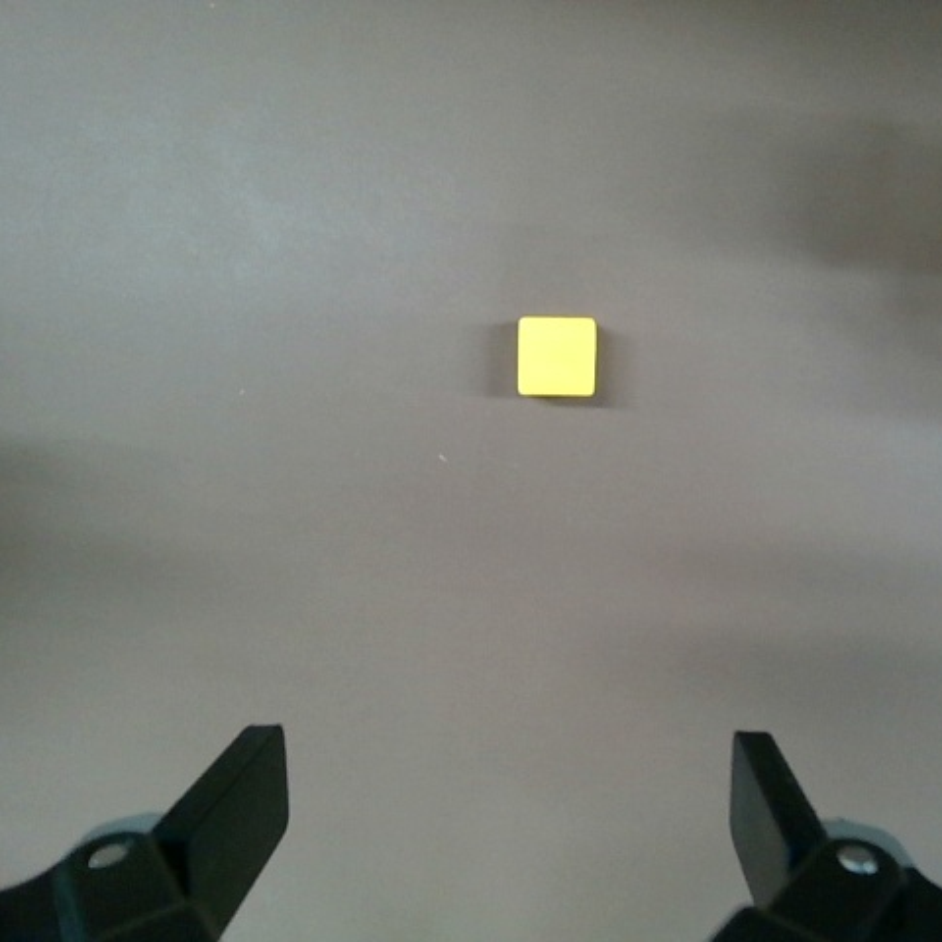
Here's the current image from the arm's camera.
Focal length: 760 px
How far is the yellow block @ 554,344 beyond where the jaws currently end, along the gripper axis in m?
Around 0.341 m.
Where is the yellow block @ 554,344 left-right relative to the gripper fingers, and how far in m?
Right by 0.006 m.
How much do I need to move up or down, in my own frame, to center the gripper on the yellow block @ 554,344 in m?
Up by 0.105 m.
